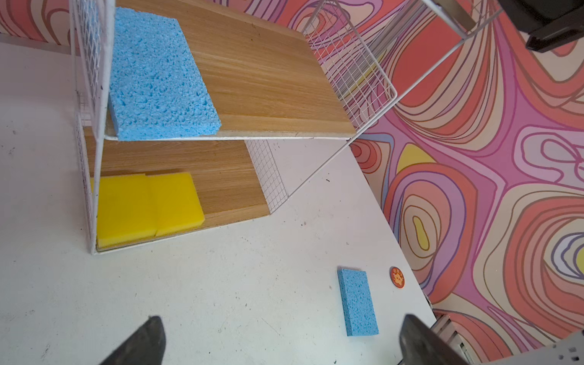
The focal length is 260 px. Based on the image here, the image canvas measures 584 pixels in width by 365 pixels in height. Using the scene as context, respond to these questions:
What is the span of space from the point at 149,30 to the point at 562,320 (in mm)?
869

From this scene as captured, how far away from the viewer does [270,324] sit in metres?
0.43

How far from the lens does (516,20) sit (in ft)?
0.64

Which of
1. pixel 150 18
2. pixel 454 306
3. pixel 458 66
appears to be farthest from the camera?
pixel 454 306

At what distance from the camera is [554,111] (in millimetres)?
550

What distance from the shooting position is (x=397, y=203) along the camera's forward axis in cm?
81.4

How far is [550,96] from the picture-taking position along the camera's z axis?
553 mm

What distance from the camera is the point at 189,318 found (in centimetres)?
36.6

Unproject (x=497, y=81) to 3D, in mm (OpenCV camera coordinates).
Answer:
(474, -219, 616)

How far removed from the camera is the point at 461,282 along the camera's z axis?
69.8 centimetres

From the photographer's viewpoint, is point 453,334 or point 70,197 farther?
point 453,334

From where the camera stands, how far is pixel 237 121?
24.7 centimetres

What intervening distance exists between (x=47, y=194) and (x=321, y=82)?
407mm

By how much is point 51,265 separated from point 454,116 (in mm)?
851

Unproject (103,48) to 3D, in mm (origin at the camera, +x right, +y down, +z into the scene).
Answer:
(-97, -64, 129)

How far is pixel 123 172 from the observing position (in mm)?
396

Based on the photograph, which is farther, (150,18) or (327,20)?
(327,20)

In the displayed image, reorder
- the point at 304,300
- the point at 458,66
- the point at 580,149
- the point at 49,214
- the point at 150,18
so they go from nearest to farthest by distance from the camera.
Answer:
1. the point at 150,18
2. the point at 49,214
3. the point at 304,300
4. the point at 580,149
5. the point at 458,66

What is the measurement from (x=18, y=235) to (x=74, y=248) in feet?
0.19

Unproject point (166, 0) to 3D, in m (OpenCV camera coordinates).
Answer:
(-0.135, -0.182, 0.272)

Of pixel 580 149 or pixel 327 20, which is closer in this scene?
pixel 580 149

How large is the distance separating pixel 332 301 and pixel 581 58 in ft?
2.15

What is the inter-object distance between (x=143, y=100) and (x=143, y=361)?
164 millimetres
